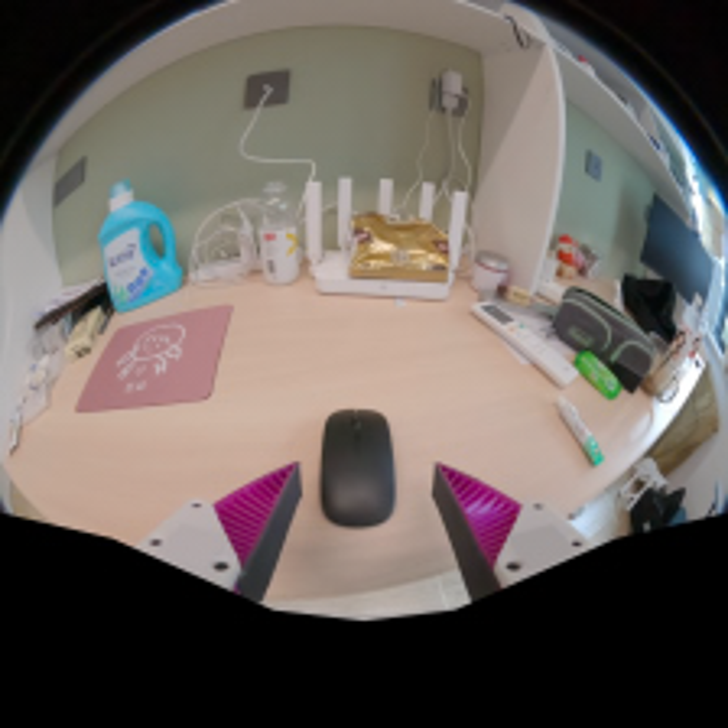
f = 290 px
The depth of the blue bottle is 39.4 centimetres.
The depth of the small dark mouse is 21.0 centimetres.
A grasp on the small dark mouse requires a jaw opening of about 5.3 centimetres.
